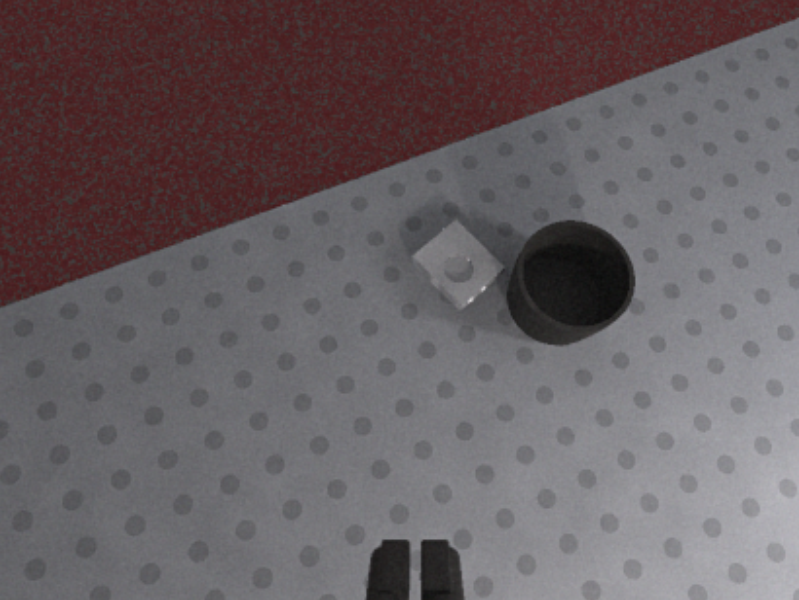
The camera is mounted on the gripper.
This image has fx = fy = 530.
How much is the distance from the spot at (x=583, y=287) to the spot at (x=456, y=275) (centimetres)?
13.2
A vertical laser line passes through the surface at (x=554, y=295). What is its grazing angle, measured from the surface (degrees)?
90
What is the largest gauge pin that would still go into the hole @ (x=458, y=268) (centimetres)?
3.0
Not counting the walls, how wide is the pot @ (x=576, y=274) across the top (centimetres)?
9.8
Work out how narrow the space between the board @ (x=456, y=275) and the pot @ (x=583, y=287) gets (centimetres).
0.8
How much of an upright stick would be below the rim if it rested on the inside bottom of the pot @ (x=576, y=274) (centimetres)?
6.3
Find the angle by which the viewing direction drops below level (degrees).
70
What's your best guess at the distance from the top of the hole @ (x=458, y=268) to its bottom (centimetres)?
0.5
